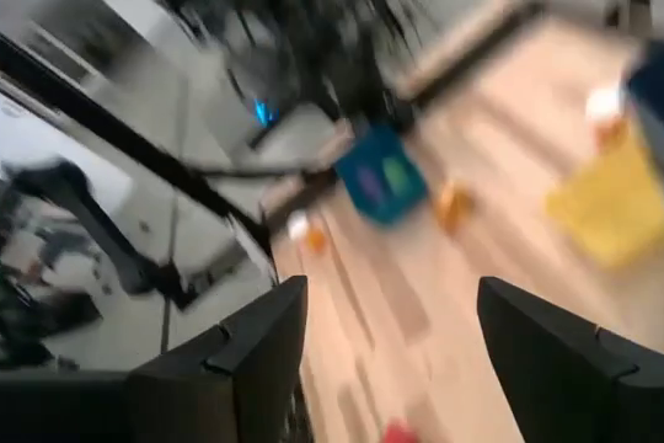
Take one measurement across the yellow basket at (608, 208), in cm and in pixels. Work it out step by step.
True span ≈ 11.2 cm
Edges: (588, 166), (656, 242)
Span in the image = √((656 − 588)² + (242 − 166)²) = 102 px
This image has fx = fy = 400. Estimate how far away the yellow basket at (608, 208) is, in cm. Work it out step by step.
Distance = focal length × true span / span in the image = 400 × 11.2 / 102 = 43.9 cm
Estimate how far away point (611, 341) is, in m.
0.068
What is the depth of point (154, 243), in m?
3.393
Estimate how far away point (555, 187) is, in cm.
56.3
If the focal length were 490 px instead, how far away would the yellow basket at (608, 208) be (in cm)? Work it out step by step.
Distance = focal length × true span / span in the image = 490 × 11.2 / 102 = 53.8 cm
